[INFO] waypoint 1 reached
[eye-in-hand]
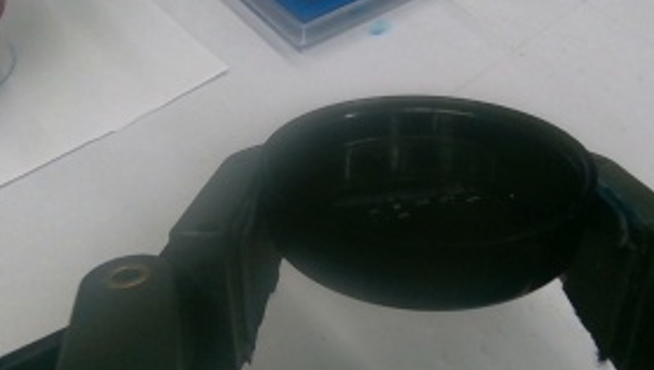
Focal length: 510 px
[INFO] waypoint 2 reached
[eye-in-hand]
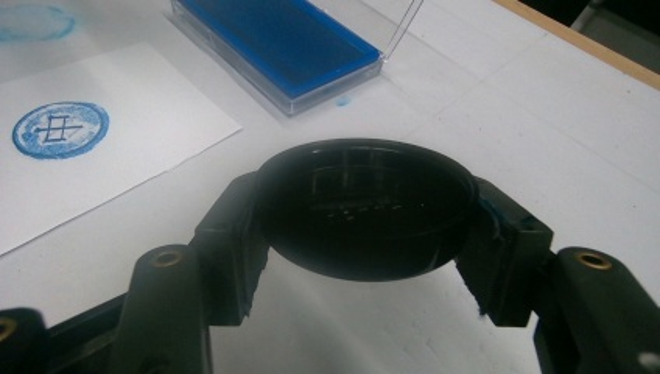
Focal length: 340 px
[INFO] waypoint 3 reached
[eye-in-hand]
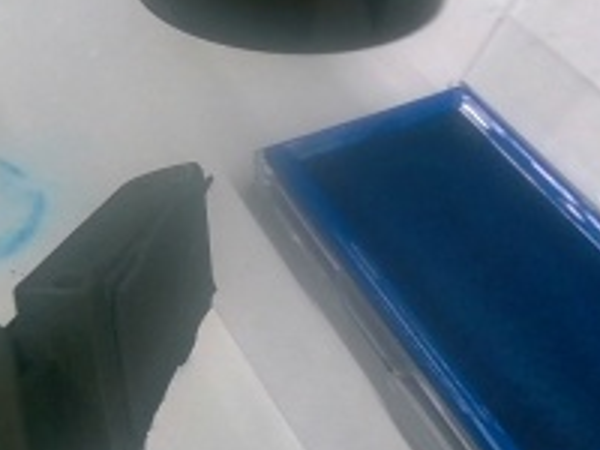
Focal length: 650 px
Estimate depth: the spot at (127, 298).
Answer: 7.5 centimetres
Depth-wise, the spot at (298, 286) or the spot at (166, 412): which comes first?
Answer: The spot at (166, 412)
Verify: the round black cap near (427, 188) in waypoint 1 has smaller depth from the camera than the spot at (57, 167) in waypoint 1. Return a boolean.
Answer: True
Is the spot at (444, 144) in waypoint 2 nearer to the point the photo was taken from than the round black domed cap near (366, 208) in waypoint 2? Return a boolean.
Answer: False
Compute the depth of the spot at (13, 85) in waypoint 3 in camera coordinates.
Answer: 24.0 centimetres
